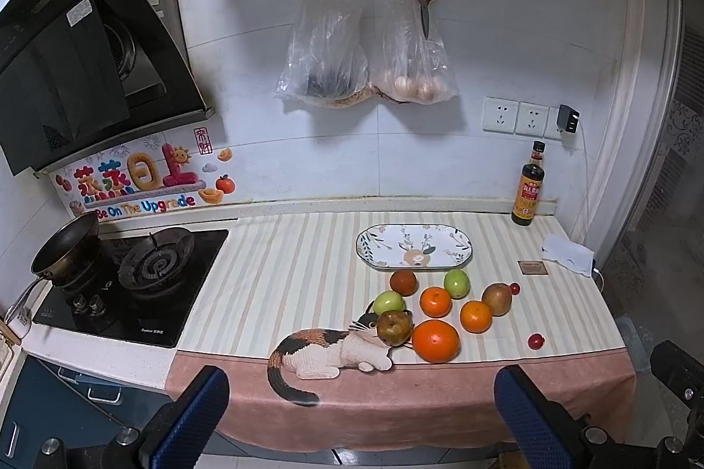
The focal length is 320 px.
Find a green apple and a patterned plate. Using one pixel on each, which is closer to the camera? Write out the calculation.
Green apple: pixel (456, 282), depth ~ 62.8 cm
Patterned plate: pixel (386, 246), depth ~ 77.1 cm
Comparison: 62.8 < 77.1
Answer: green apple
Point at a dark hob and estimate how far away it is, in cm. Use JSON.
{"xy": [138, 301], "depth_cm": 67.7}
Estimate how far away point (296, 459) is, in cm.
103.8
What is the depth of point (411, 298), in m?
0.663
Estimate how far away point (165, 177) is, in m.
0.806
